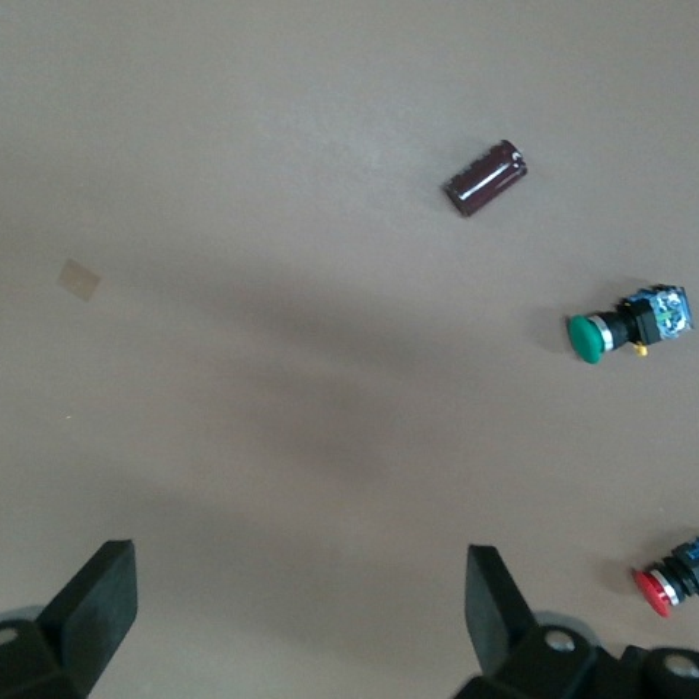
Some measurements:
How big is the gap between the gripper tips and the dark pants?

I can't spot any dark pants.

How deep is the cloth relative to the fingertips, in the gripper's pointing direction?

I'd need a view that shows the cloth, and this one doesn't.

